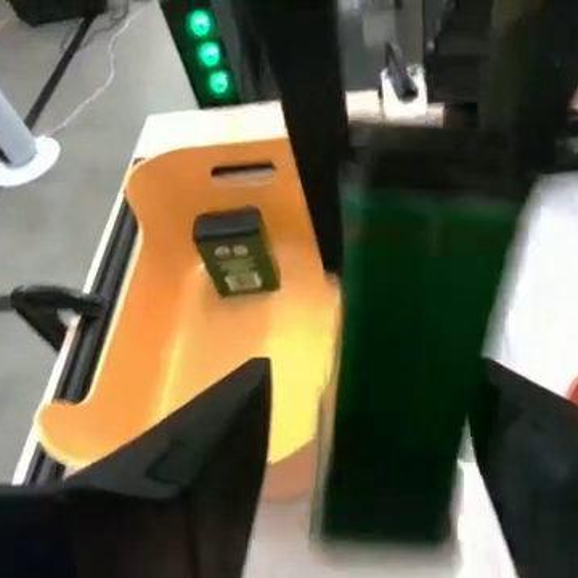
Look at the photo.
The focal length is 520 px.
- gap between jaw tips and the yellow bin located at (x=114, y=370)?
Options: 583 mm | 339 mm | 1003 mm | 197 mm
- 339 mm
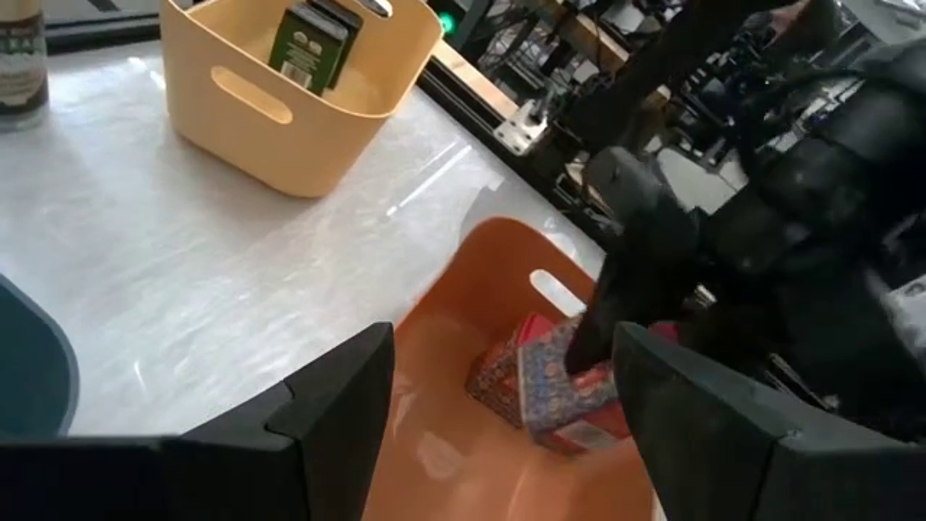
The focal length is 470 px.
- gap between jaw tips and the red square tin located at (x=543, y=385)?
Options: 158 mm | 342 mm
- 158 mm
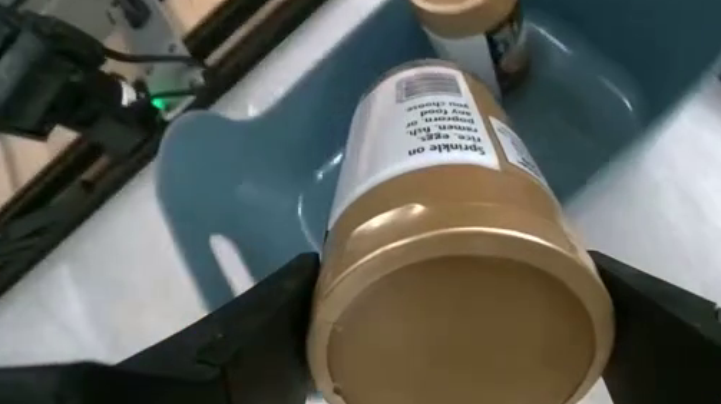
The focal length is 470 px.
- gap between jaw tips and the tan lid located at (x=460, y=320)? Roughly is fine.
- 24 mm
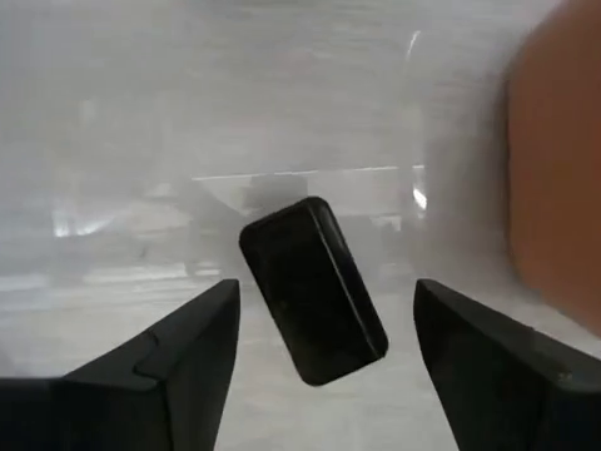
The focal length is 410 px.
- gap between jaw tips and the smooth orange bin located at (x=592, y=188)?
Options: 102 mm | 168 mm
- 102 mm
